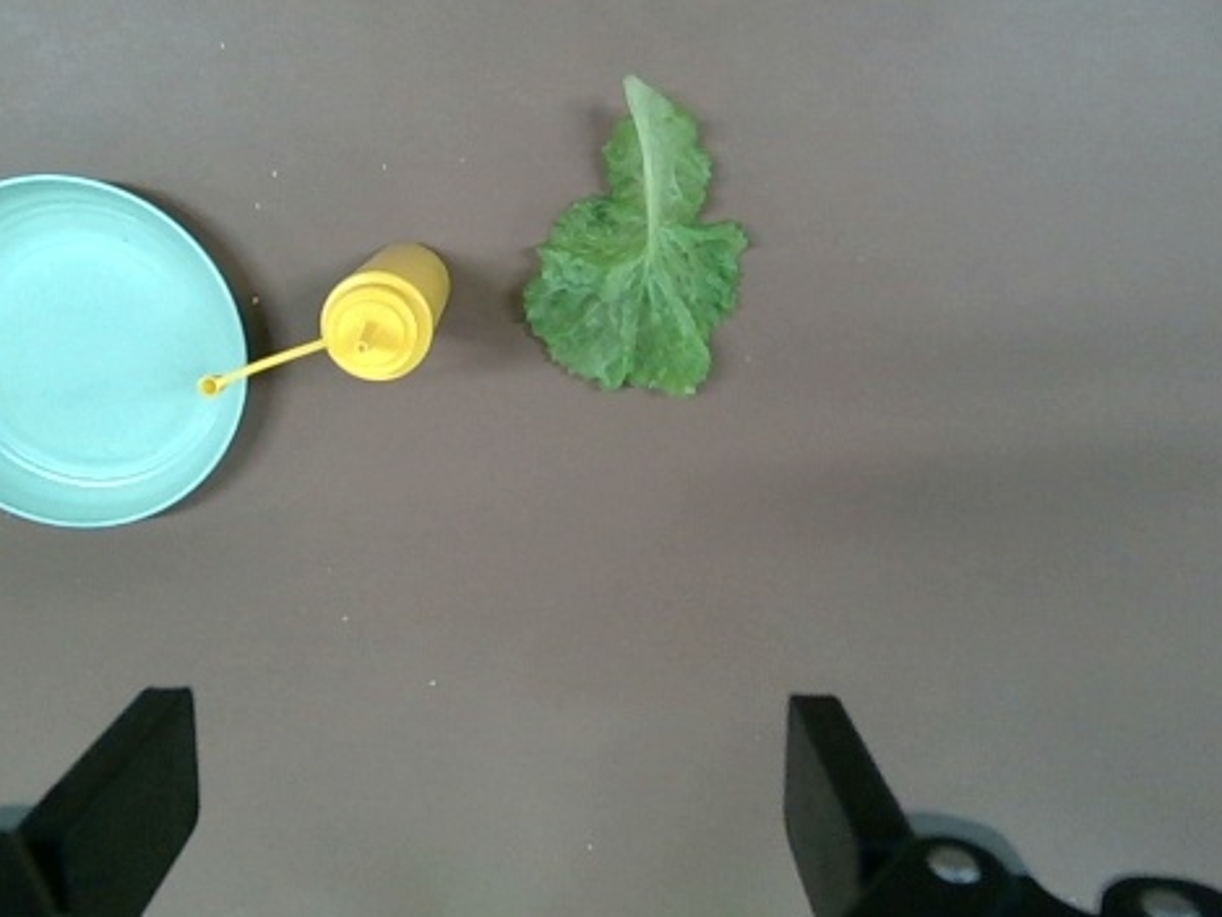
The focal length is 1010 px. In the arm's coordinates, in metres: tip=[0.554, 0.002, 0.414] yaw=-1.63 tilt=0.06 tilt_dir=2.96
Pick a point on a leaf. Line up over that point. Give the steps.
Leaf: pixel (631, 287)
Spot straight below the gripper: (545, 328)
Offset right in the picture ≈ 0.048 m
Offset up in the picture ≈ 0.024 m
Picture right, in the arm's axes = (cos(yaw), sin(yaw)) = (cos(-1.63), sin(-1.63)) = (-0.059, -0.998)
Picture up, in the arm's axes = (-sin(yaw), cos(yaw)) = (0.998, -0.059)
Move = offset right * picture right + offset up * picture up = 0.048 * (-0.059, -0.998) + 0.024 * (0.998, -0.059) = (0.021, -0.049) m
Target = tip + move = (0.554, 0.002) + (0.021, -0.049) = (0.575, -0.047) m
Length of the move = sqrt(0.021^2 + (-0.049)^2) = 0.053 m
Lined up to begin with (within 0.02 m)? 0.053 >= 0.02, so no
